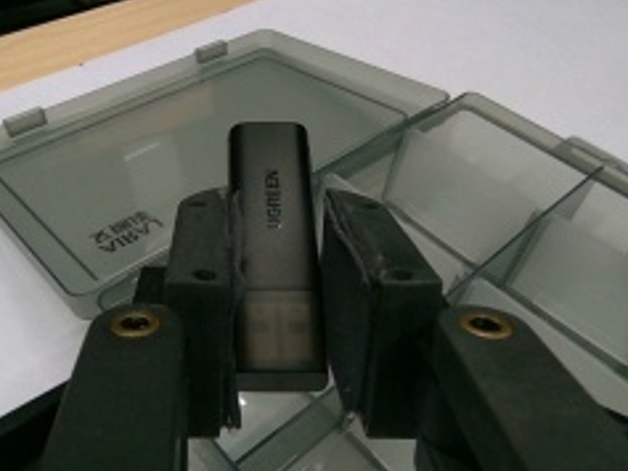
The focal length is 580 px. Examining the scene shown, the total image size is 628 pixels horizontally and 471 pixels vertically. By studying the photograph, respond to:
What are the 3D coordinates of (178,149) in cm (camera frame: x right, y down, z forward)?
(-6.5, -4.1, 27.2)

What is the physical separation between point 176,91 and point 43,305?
14.7 centimetres

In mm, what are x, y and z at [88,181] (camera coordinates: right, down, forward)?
(-100, -24, 246)

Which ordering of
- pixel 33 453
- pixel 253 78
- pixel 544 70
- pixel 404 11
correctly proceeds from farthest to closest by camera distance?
pixel 404 11 > pixel 544 70 > pixel 253 78 > pixel 33 453

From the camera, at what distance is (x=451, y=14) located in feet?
1.394

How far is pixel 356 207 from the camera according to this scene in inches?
4.03

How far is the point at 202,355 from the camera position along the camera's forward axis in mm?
79

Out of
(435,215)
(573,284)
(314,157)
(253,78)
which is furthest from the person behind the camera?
(253,78)

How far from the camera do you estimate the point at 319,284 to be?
4.10 inches

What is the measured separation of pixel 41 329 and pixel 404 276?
6.41 inches

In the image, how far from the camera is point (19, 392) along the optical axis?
0.179m

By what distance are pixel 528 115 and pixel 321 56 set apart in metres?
0.121

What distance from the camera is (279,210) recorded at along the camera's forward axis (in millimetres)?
112

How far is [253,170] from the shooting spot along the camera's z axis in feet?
0.386

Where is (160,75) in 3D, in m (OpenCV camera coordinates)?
(-0.084, -0.088, 0.307)

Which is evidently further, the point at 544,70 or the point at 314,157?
the point at 544,70

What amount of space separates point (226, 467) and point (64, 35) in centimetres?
33.9

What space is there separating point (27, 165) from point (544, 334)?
0.714 ft

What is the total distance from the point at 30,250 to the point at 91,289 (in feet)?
0.111

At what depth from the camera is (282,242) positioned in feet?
0.352

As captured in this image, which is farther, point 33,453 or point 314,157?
point 314,157

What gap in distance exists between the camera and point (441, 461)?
77mm

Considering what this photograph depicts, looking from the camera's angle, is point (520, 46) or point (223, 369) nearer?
point (223, 369)
